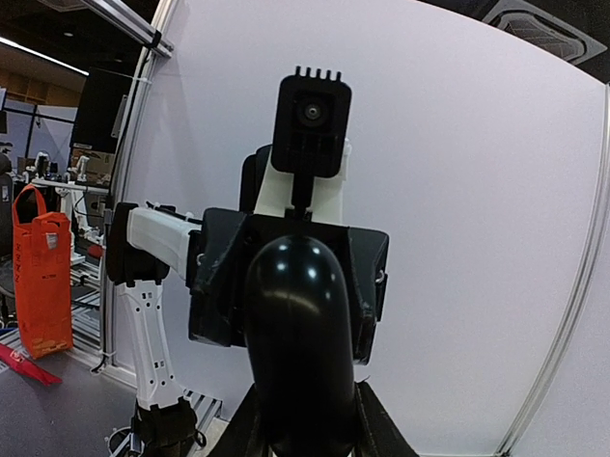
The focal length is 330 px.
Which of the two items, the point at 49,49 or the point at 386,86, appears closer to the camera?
the point at 386,86

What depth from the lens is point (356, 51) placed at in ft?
1.811

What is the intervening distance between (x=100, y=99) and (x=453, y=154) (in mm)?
784

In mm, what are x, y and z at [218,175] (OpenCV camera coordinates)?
(-163, -99, 603)

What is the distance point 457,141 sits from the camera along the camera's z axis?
1.822ft

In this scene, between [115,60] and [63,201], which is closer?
[63,201]

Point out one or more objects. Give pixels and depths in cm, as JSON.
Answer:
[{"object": "black charging case", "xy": [297, 325], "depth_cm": 6.1}]

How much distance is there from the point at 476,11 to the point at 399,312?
251.4 centimetres

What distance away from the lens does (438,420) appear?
24.63 inches

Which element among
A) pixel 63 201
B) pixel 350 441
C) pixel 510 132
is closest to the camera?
pixel 350 441

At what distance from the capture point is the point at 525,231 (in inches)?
22.16

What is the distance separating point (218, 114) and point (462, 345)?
675mm

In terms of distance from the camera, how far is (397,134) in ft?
1.855

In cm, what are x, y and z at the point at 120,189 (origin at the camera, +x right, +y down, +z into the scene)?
(-38.0, -8.0, 60.2)

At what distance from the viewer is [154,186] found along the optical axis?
2.025 ft

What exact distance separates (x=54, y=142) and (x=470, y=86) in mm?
4554

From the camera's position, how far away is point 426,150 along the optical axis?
56.4 centimetres

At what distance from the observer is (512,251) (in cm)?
57.0
